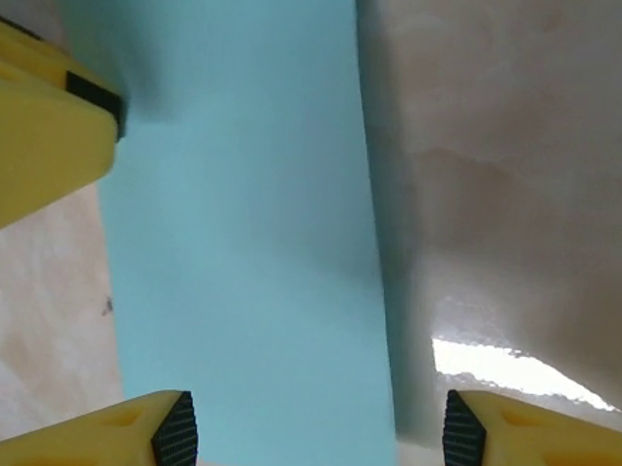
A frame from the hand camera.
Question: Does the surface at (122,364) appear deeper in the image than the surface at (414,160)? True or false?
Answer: true

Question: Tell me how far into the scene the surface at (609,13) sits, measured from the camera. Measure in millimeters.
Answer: 85 millimetres

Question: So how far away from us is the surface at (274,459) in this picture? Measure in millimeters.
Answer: 156 millimetres

